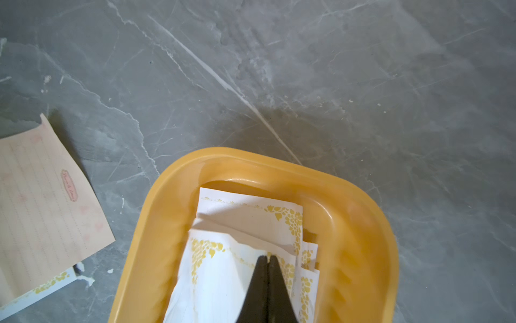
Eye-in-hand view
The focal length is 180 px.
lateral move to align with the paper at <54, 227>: 210 mm to the left
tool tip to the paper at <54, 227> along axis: 71 mm
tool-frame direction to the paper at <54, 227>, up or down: down
